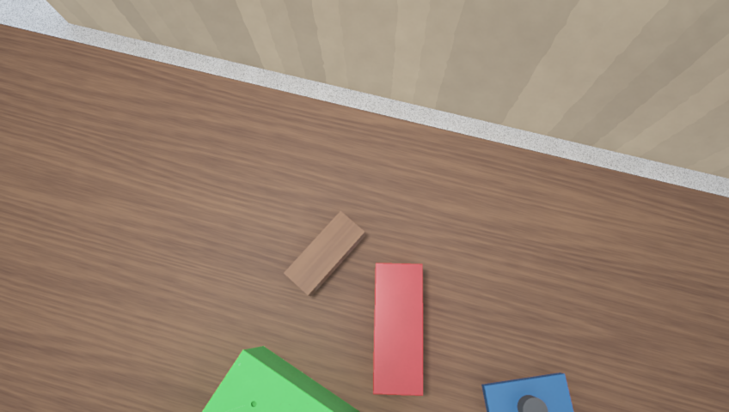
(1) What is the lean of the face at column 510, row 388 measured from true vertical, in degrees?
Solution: 90 degrees
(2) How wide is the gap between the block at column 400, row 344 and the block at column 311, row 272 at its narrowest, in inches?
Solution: 1in
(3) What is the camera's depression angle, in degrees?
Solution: 76 degrees
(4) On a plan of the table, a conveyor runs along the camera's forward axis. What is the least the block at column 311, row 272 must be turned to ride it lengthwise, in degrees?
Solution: 46 degrees
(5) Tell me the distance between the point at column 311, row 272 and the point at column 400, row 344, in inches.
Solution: 4in
